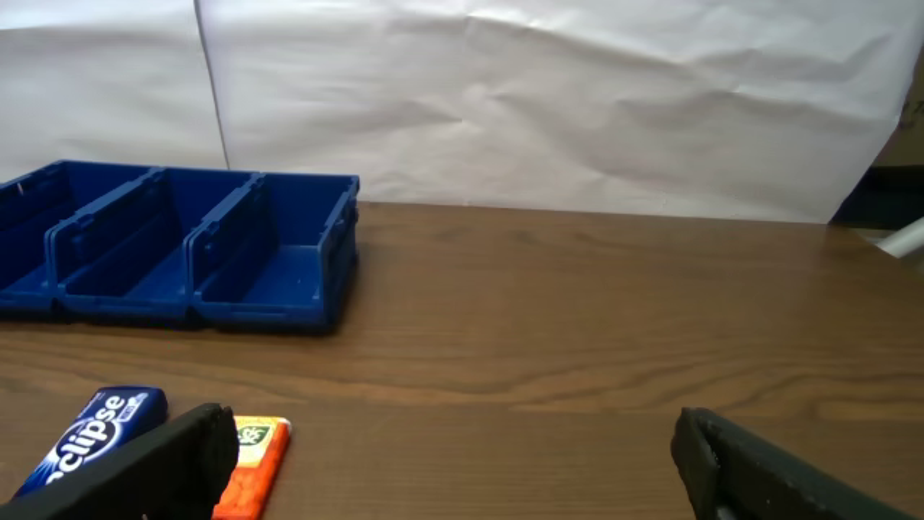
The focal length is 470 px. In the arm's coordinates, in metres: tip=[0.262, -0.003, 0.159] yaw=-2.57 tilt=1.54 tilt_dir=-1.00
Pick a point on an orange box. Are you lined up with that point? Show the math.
Orange box: at (264, 432)
Going straight down, the gripper lands: below the picture
Gap right in the picture ≈ -0.109 m
Gap up in the picture ≈ 0.115 m
Picture right, in the arm's axes = (cos(yaw), sin(yaw)) = (cos(-2.57), sin(-2.57)) = (-0.841, -0.541)
Picture up, in the arm's axes = (-sin(yaw), cos(yaw)) = (0.541, -0.841)
Move = gap right × picture right + gap up × picture up = -0.109 × (-0.841, -0.541) + 0.115 × (0.541, -0.841) = (0.154, -0.038) m
Goal = tip + move = (0.262, -0.003) + (0.154, -0.038) = (0.416, -0.041) m
Distance to move = √(0.154² + (-0.038)²) = 0.159 m
Lined up (within 0.02 m)? 0.159 ≥ 0.02, so no
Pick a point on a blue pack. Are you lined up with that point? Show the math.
Blue pack: at (123, 412)
Going straight down, the gripper lands: below the picture
Gap right in the picture ≈ -0.190 m
Gap up in the picture ≈ 0.116 m
Picture right, in the arm's axes = (cos(yaw), sin(yaw)) = (cos(-2.57), sin(-2.57)) = (-0.841, -0.541)
Picture up, in the arm's axes = (-sin(yaw), cos(yaw)) = (0.541, -0.841)
Move = gap right × picture right + gap up × picture up = -0.190 × (-0.841, -0.541) + 0.116 × (0.541, -0.841) = (0.223, 0.005) m
Goal = tip + move = (0.262, -0.003) + (0.223, 0.005) = (0.485, 0.002) m
Distance to move = √(0.223² + 0.005²) = 0.223 m
Lined up (within 0.02 m)? 0.223 ≥ 0.02, so no
